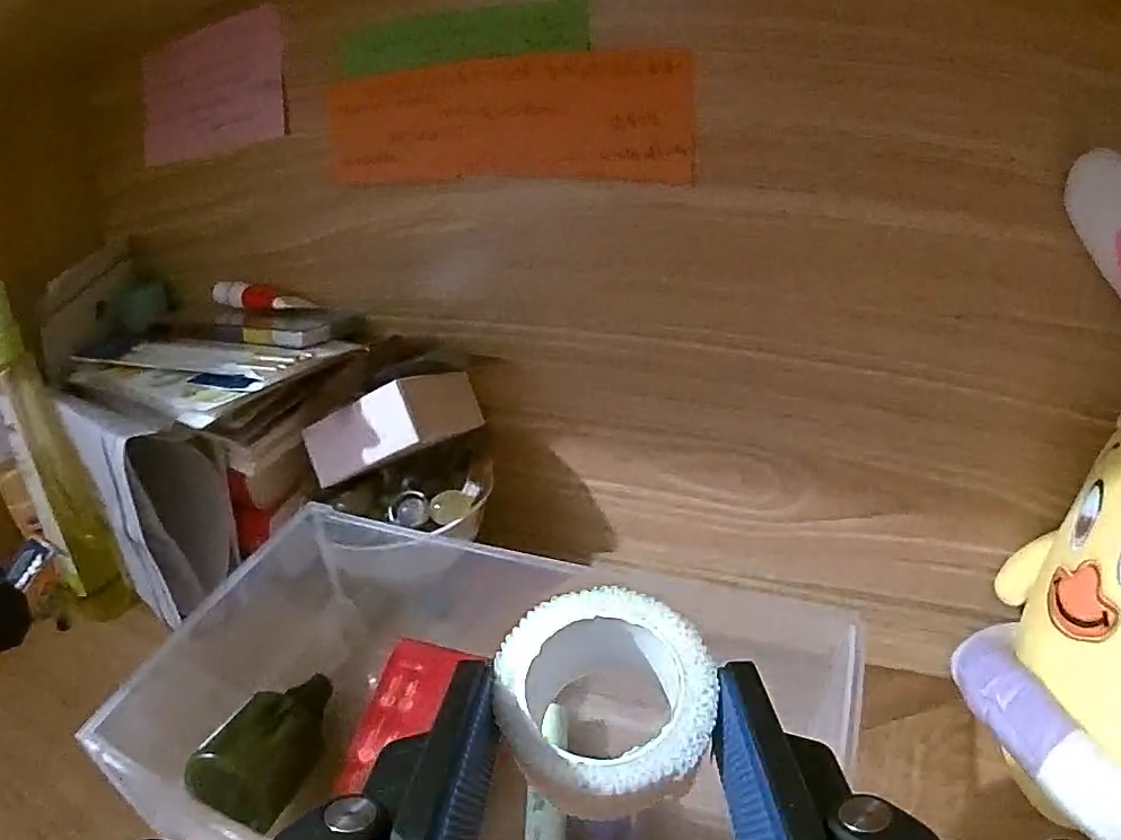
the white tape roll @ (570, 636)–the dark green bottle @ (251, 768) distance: 7.0 inches.
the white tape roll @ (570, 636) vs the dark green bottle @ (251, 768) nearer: The white tape roll.
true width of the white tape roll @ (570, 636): 1.4 inches.
